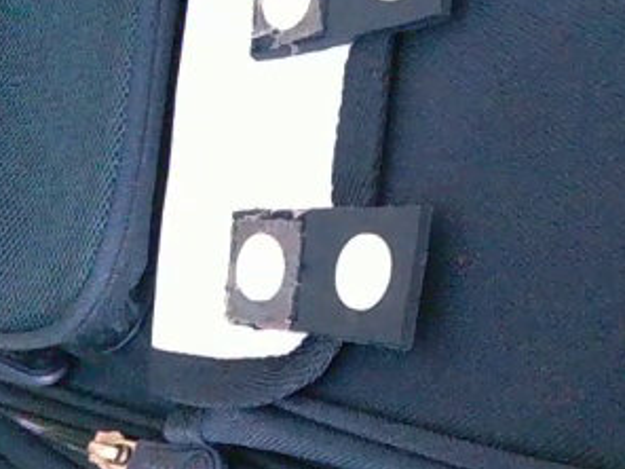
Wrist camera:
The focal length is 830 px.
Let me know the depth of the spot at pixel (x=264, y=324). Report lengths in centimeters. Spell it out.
Eighteen centimetres
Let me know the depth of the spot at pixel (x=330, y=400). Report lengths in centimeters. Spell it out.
Sixteen centimetres
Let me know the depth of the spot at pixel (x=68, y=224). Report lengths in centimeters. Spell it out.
Twenty-two centimetres
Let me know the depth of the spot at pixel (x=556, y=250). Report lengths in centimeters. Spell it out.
Thirteen centimetres
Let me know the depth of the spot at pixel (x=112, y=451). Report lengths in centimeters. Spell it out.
Twenty-one centimetres
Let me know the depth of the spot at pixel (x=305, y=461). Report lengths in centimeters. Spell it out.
Seventeen centimetres
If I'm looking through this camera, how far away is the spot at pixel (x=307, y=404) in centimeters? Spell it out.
Seventeen centimetres
